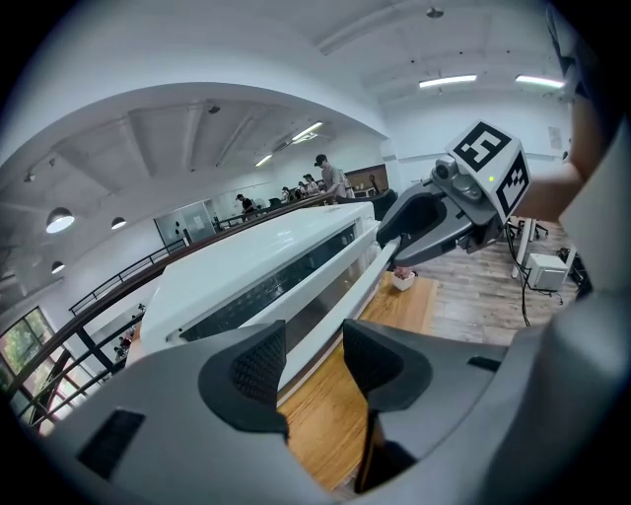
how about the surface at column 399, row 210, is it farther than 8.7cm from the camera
Yes.
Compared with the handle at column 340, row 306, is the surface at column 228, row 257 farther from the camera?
Yes.
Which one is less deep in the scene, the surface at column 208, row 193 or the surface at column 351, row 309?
Closer: the surface at column 351, row 309
